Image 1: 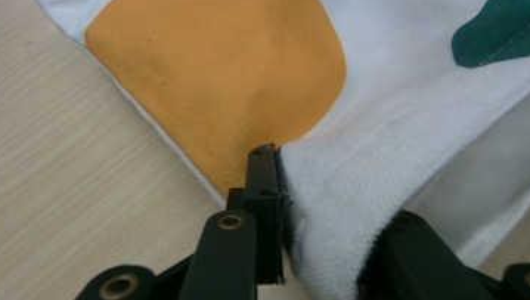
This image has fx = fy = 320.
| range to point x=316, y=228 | 8 centimetres |
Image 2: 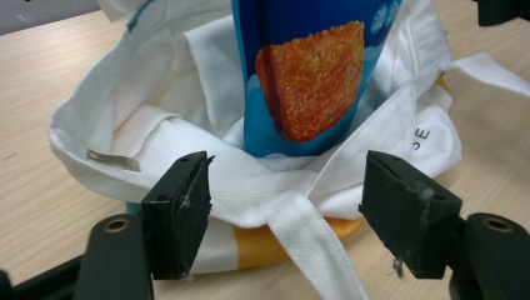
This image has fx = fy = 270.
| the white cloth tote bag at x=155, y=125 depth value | 19 centimetres |
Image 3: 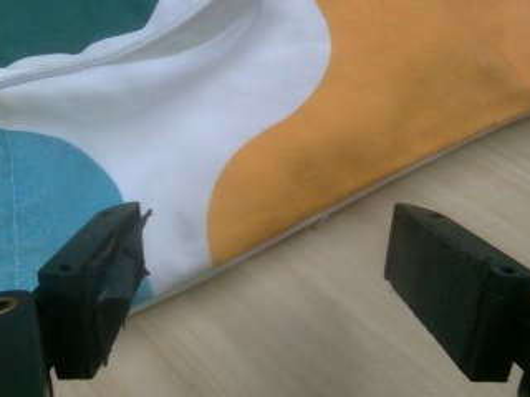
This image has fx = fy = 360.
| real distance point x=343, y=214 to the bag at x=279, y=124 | 5 centimetres |
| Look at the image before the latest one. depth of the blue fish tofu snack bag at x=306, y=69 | 15 centimetres |
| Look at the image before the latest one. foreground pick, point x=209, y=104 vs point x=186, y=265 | point x=186, y=265 |
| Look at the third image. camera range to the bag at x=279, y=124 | 15 centimetres |
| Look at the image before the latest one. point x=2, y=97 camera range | 25 centimetres |
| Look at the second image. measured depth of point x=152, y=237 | 7 centimetres |
